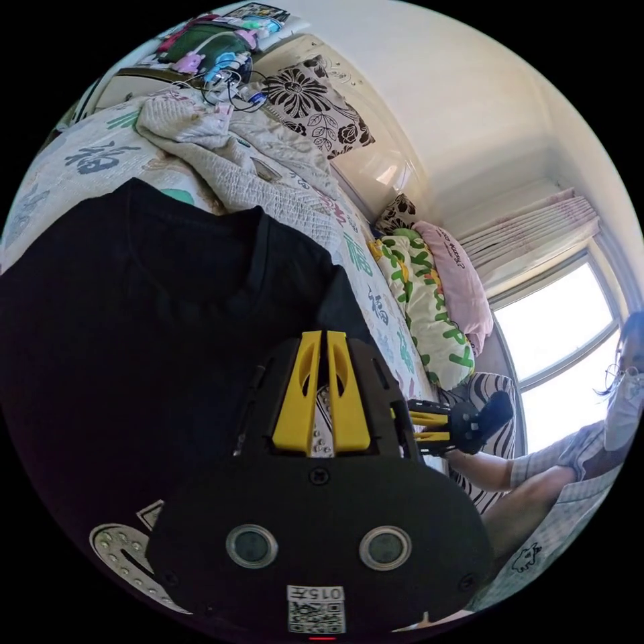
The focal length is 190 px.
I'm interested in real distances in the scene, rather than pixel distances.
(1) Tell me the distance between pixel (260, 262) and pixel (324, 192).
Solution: 59.4 centimetres.
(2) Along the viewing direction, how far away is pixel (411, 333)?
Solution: 84.4 centimetres.
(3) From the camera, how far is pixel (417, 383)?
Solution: 59.9 centimetres.
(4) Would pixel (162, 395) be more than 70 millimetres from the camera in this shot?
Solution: Yes.
